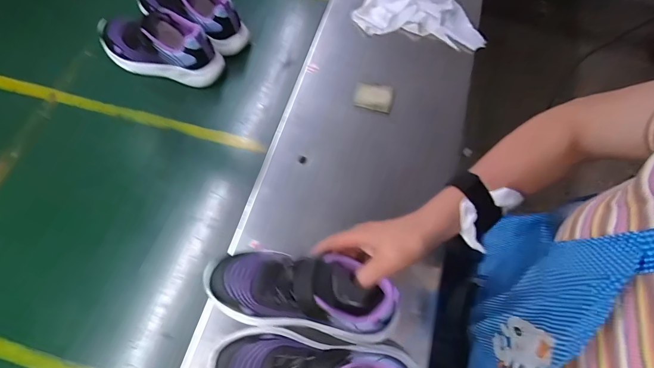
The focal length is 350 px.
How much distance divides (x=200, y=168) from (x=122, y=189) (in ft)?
0.389

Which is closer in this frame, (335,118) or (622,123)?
(622,123)

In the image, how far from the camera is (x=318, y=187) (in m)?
0.503

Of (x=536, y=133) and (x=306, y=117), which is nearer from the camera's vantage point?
(x=536, y=133)

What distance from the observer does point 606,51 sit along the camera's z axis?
1486mm

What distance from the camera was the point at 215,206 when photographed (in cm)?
51.0

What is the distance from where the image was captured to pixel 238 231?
467mm

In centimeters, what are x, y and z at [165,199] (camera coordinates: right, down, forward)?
(-23.8, 2.3, 52.0)

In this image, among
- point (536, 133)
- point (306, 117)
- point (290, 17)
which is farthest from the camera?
point (290, 17)

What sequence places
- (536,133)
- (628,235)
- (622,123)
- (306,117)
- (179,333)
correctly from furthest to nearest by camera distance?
(306,117) → (179,333) → (536,133) → (622,123) → (628,235)

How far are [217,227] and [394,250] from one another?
0.862 feet

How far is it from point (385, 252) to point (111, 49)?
1.829 ft

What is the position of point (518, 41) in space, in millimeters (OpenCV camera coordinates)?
(781, -582, 1441)

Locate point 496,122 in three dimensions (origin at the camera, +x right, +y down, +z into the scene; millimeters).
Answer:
(822, -296, 1714)

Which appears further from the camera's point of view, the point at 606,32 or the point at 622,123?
the point at 606,32

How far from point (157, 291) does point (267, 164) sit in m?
0.221

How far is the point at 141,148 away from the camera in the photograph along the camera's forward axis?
21.58 inches

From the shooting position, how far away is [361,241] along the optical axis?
373mm

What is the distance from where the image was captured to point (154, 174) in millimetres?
535

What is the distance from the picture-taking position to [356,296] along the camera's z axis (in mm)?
406

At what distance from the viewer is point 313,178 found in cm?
50.7

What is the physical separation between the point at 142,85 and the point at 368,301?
19.98 inches

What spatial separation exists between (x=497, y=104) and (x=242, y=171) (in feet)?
4.910
